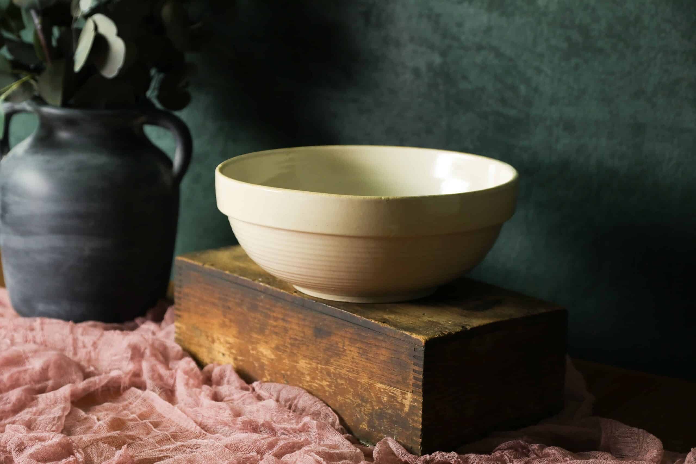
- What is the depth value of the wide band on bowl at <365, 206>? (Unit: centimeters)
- Around 95.6cm.
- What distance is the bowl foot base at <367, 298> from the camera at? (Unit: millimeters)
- About 1027mm.
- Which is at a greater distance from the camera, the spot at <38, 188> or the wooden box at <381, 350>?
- The spot at <38, 188> is the farther one.
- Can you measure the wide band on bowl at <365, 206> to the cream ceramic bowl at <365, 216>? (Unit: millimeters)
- That's roughly 9mm.
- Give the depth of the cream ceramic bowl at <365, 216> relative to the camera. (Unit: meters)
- Roughly 0.958m.
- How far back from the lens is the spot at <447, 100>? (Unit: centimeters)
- 125.9cm.
